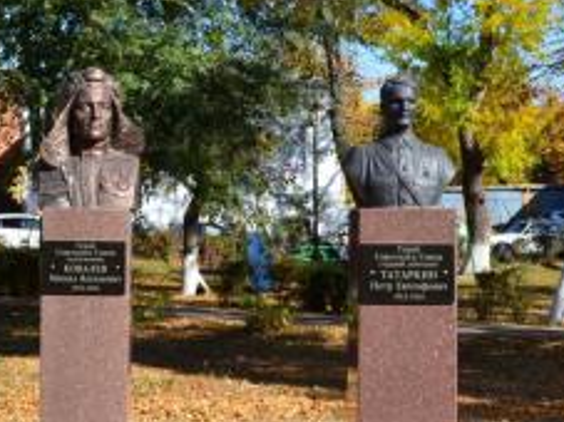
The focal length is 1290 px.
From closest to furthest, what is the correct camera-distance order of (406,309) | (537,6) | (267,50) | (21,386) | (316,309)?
1. (406,309)
2. (21,386)
3. (267,50)
4. (316,309)
5. (537,6)

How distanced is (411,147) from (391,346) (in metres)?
1.18

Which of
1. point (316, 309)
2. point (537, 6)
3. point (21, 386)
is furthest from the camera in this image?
point (537, 6)

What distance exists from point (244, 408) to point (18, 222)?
27.9 m

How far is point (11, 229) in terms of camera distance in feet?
127

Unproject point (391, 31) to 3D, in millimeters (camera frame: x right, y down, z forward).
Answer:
(2386, -3962, 28633)

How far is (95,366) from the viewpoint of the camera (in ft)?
26.4

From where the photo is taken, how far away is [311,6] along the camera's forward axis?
673 inches

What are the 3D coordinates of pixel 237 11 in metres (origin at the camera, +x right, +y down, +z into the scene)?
(-0.57, -2.57, 16.54)

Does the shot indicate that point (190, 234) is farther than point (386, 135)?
Yes

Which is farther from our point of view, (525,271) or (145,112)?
(525,271)

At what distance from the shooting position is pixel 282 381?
14.2 meters

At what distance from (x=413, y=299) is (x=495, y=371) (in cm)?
815

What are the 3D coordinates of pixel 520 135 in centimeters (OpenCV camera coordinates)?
(569, -185, 3195)

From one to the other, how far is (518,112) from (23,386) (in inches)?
821

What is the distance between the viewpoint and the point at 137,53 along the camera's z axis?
46.6 ft

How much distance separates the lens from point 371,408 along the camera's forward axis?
24.8ft

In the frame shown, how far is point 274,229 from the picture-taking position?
57.4ft

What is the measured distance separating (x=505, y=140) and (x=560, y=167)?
90.6ft

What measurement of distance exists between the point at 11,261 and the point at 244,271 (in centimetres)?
434

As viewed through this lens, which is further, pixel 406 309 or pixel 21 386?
pixel 21 386

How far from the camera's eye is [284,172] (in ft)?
57.4

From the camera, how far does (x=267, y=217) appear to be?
17097 mm
